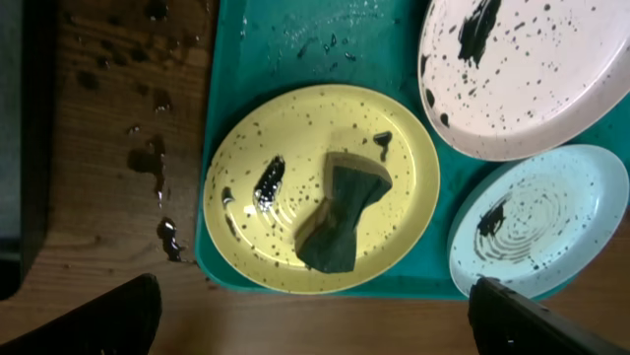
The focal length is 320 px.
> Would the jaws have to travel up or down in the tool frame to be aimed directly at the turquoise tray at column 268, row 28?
In the gripper frame, the vertical direction toward the turquoise tray at column 268, row 28 is up.
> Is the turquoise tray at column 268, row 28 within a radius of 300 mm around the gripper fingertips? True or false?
true
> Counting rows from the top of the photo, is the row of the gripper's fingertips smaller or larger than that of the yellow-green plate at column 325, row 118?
The row number is larger for the gripper's fingertips.
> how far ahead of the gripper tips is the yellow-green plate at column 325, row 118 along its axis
Around 163 mm forward.
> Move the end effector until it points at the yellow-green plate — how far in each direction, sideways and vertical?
7 mm right and 7 mm up to line up with the yellow-green plate.
